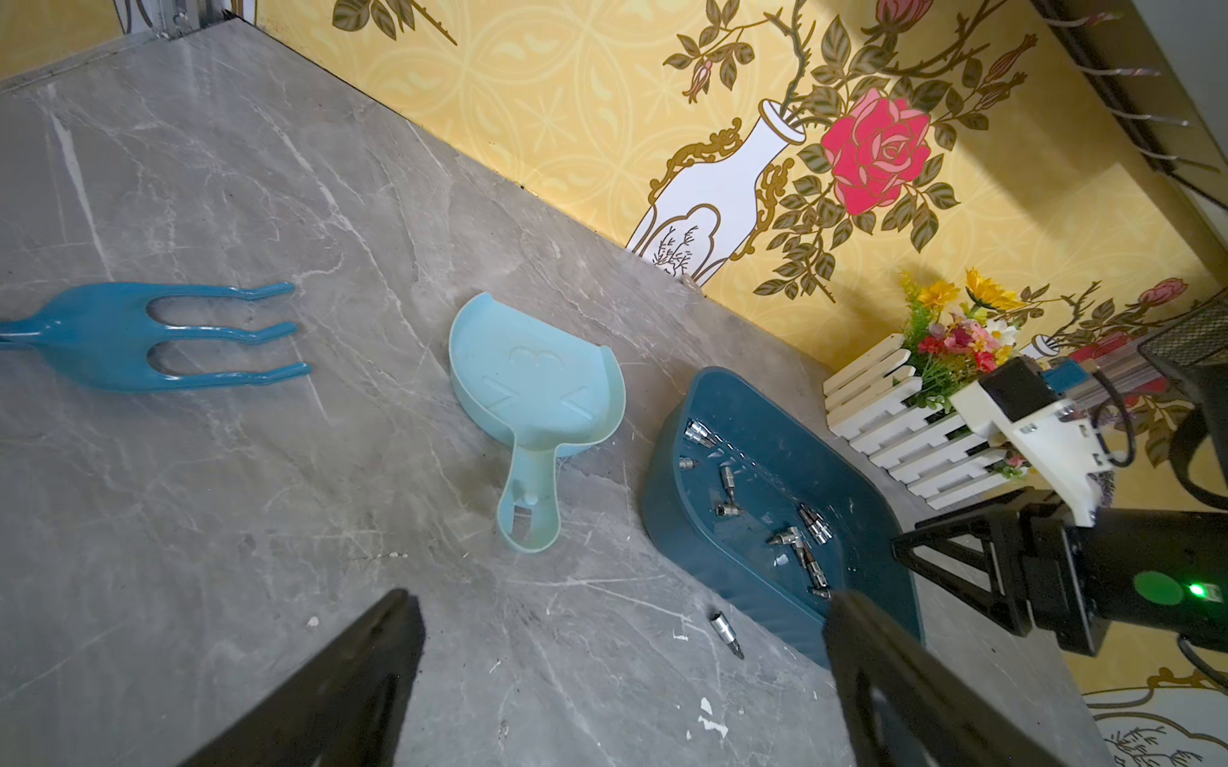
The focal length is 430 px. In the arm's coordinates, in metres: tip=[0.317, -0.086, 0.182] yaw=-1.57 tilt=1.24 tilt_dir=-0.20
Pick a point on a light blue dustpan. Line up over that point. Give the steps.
Light blue dustpan: pixel (531, 392)
Where the gripper would land: (434, 700)
Offset right in the picture ≈ 0.022 m
Offset up in the picture ≈ 0.189 m
Picture right, in the arm's axes = (cos(yaw), sin(yaw)) = (cos(-1.57), sin(-1.57)) = (0.001, -1.000)
Picture up, in the arm's axes = (-sin(yaw), cos(yaw)) = (1.000, 0.001)
Move = offset right × picture right + offset up × picture up = 0.022 × (0.001, -1.000) + 0.189 × (1.000, 0.001) = (0.189, -0.022) m
Goal = tip + move = (0.317, -0.086) + (0.189, -0.022) = (0.506, -0.108) m
Length of the move = √(0.189² + (-0.022)²) = 0.190 m
Lined up before the move (within 0.02 m)? 0.190 ≥ 0.02, so no
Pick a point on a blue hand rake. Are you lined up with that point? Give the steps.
Blue hand rake: pixel (153, 336)
Where the gripper would land: (434, 700)
Offset right in the picture ≈ -0.185 m
Offset up in the picture ≈ 0.136 m
Picture right, in the arm's axes = (cos(yaw), sin(yaw)) = (cos(-1.57), sin(-1.57)) = (0.001, -1.000)
Picture up, in the arm's axes = (-sin(yaw), cos(yaw)) = (1.000, 0.001)
Move = offset right × picture right + offset up × picture up = -0.185 × (0.001, -1.000) + 0.136 × (1.000, 0.001) = (0.136, 0.185) m
Goal = tip + move = (0.317, -0.086) + (0.136, 0.185) = (0.453, 0.099) m
Length of the move = √(0.136² + 0.185²) = 0.230 m
Lined up (within 0.02 m)? 0.230 ≥ 0.02, so no
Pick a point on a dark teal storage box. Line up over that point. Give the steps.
Dark teal storage box: pixel (691, 530)
Where the gripper would land: (434, 700)
Offset right in the picture ≈ 0.129 m
Offset up in the picture ≈ 0.088 m
Picture right, in the arm's axes = (cos(yaw), sin(yaw)) = (cos(-1.57), sin(-1.57)) = (0.001, -1.000)
Picture up, in the arm's axes = (-sin(yaw), cos(yaw)) = (1.000, 0.001)
Move = offset right × picture right + offset up × picture up = 0.129 × (0.001, -1.000) + 0.088 × (1.000, 0.001) = (0.088, -0.129) m
Goal = tip + move = (0.317, -0.086) + (0.088, -0.129) = (0.405, -0.215) m
Length of the move = √(0.088² + (-0.129)²) = 0.156 m
Lined up before the move (within 0.02 m)? 0.156 ≥ 0.02, so no
